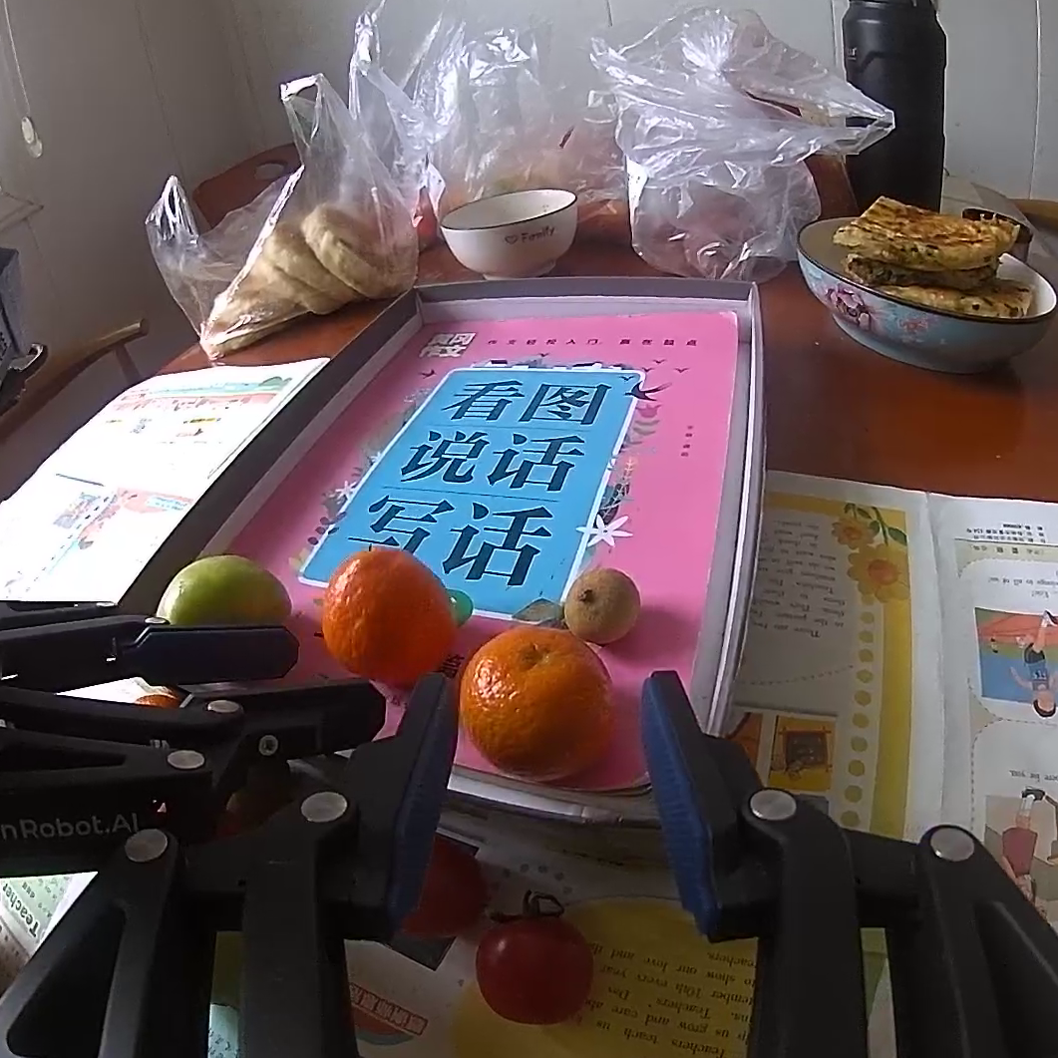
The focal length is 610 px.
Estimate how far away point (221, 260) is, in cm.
43.0
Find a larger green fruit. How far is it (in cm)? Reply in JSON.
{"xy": [224, 587], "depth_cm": 18.9}
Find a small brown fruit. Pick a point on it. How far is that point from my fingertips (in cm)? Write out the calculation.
Where the fingertips would meet: at (558, 700), depth ≈ 12.9 cm
Small brown fruit: at (601, 600), depth ≈ 18.3 cm
Ahead = object depth − fingertip depth = 18.3 − 12.9 = 5.4 cm
Right of the fingertips ≈ 1.3 cm
Down from the fingertips ≈ -1.6 cm
Straight-line distance = √(ahead² + right² + down²) = √(5.4² + 1.3² + (-1.6)²) = 5.8 cm
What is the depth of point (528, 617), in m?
0.208
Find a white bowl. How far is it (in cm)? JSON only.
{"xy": [508, 235], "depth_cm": 41.8}
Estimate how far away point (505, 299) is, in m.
0.374
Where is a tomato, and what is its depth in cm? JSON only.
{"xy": [452, 902], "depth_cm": 13.1}
